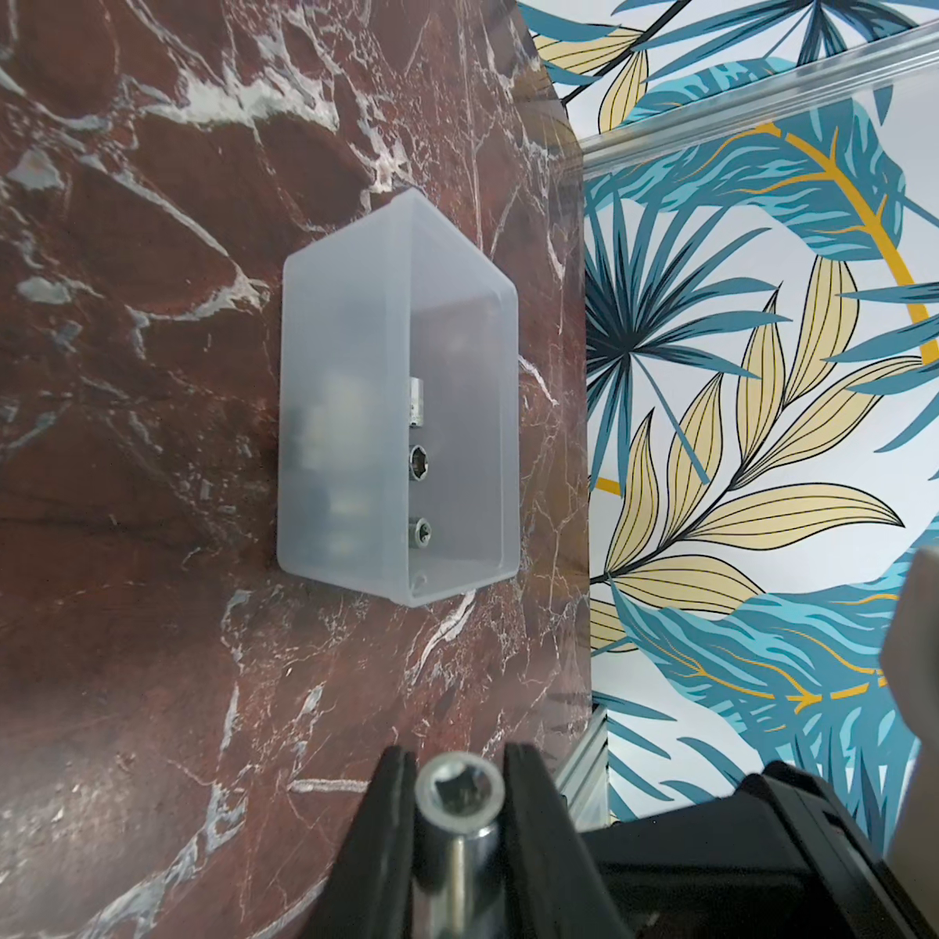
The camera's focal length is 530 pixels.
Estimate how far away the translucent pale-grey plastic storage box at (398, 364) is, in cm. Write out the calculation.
Real size ≈ 13.8 cm
Edge pixels: (398, 196), (398, 602)
Apparent size = 602 - 196 = 406 px
Distance = focal length * real size / apparent size = 530 * 13.8 / 406 = 18.0 cm
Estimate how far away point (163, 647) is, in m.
0.180
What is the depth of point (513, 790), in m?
0.077
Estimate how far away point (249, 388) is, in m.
0.215
